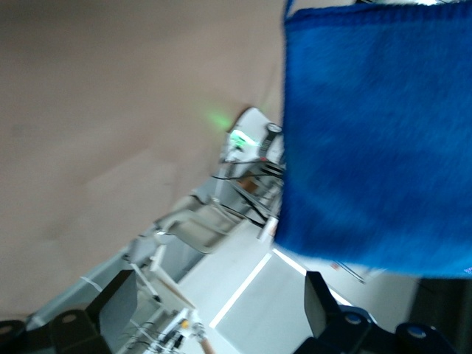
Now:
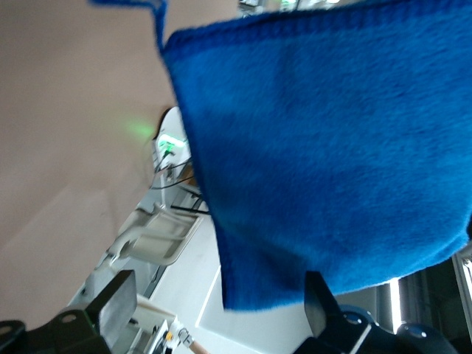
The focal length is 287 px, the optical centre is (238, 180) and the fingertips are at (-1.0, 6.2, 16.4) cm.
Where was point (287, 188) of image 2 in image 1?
[353, 155]
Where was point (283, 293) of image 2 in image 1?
[326, 247]
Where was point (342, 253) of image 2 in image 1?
[388, 225]
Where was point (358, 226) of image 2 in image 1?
[409, 205]
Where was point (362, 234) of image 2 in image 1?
[412, 212]
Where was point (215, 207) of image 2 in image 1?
[290, 156]
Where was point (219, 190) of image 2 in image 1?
[297, 142]
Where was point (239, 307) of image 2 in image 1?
[286, 243]
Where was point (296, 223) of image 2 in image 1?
[353, 188]
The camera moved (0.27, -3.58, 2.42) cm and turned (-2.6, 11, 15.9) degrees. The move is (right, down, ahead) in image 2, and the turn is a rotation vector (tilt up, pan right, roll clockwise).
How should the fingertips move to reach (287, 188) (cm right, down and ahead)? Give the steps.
Same point in image 1: (353, 155)
Lens distortion: small
With the camera's turn undone = (353, 155) rotated by (2.6, -11, -15.9) degrees = (282, 122)
Shift in y = 122 - 188 = -66 px
Pixels from centre = 122 - 180 = -58 px
Depth = (focal length · move down - pixels from centre · move ahead) / shift = (287 · (-3.58) - (-58) · 2.42) / (-66) = (-1027.46 - (-140.36)) / (-66) = -887.1 / (-66) = 13.4 cm
Right of the camera = (x - centre x) · depth / focal length = (287 - 238) · 13.4 / 287 = 2.3 cm
Down from the camera = (y - centre y) · depth / focal length = (188 - 180) · 13.4 / 287 = 0.4 cm
Offset = (right, down, depth) - fingertips = (2.3, 0.4, 13.4) - (-1.0, 6.2, 16.4) = (3.3, -5.8, -3.0) cm
Between the fingers? no
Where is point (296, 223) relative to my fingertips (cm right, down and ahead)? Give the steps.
Same point in image 1: (353, 188)
Lens distortion: small
With the camera's turn undone = (353, 188) rotated by (2.6, -11, -15.9) degrees = (290, 152)
Shift in y = 152 - 223 = -71 px
Pixels from centre = 152 - 180 = -28 px
Depth = (focal length · move down - pixels from centre · move ahead) / shift = (287 · (-3.58) - (-28) · 2.42) / (-71) = (-1027.46 - (-67.76)) / (-71) = -959.7 / (-71) = 13.5 cm
Right of the camera = (x - centre x) · depth / focal length = (296 - 238) · 13.5 / 287 = 2.7 cm
Down from the camera = (y - centre y) · depth / focal length = (223 - 180) · 13.5 / 287 = 2.0 cm
Offset = (right, down, depth) - fingertips = (2.7, 2.0, 13.5) - (-1.0, 6.2, 16.4) = (3.7, -4.2, -2.9) cm
Between the fingers? no
